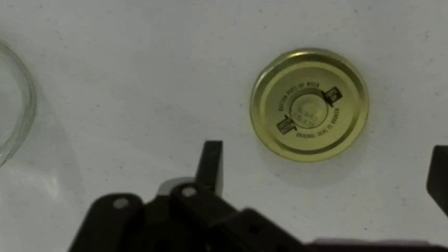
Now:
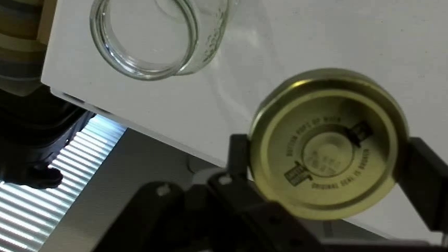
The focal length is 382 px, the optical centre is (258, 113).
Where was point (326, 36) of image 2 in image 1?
hidden
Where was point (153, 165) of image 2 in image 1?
out of view
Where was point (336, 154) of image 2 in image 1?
moved
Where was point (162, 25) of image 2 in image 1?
out of view
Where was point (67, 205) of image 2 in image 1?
out of view
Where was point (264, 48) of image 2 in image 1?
[68, 204]
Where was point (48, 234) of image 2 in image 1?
out of view
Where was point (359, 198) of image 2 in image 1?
moved
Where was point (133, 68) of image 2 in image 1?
out of view
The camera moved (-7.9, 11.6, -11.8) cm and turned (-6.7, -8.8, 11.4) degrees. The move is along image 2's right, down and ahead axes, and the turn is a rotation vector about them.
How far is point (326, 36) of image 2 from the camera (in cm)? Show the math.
Match in image 1: hidden, so can't triangulate
Depth ≈ 37.8 cm
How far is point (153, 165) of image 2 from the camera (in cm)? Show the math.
Match in image 1: out of view, so can't triangulate
Depth ≈ 93.3 cm
